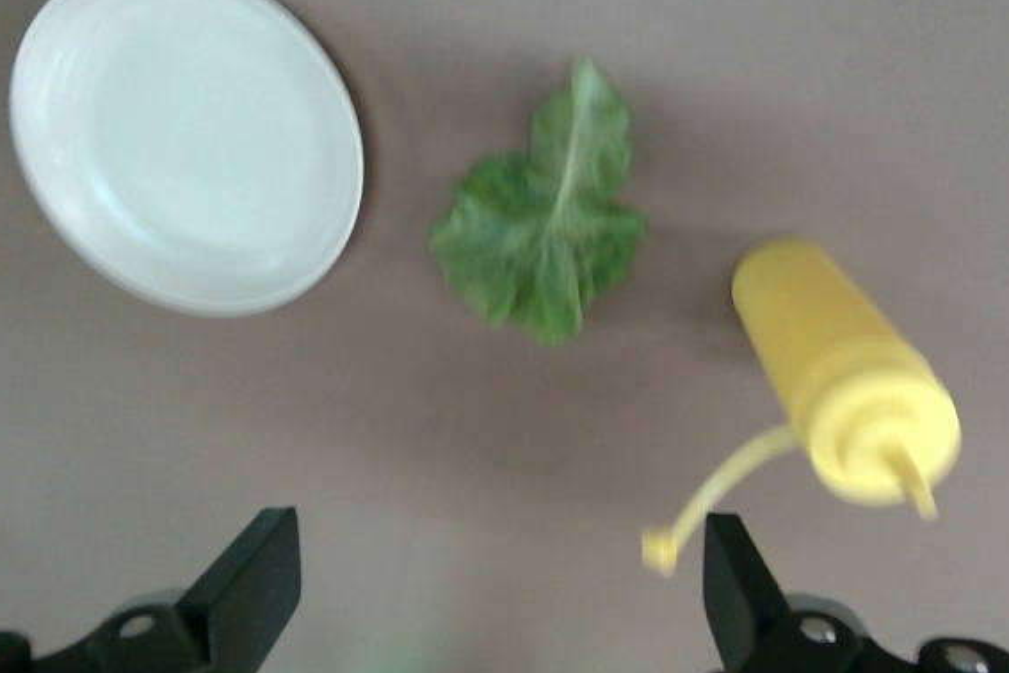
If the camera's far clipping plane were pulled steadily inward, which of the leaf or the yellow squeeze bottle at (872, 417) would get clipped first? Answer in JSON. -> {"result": "the leaf"}
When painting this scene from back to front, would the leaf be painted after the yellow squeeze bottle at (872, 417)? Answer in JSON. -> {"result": "no"}
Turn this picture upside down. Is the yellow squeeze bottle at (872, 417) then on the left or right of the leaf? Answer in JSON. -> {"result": "left"}
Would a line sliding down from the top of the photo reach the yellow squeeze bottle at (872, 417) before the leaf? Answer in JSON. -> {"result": "no"}
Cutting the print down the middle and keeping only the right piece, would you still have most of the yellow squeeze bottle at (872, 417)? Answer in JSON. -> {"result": "yes"}
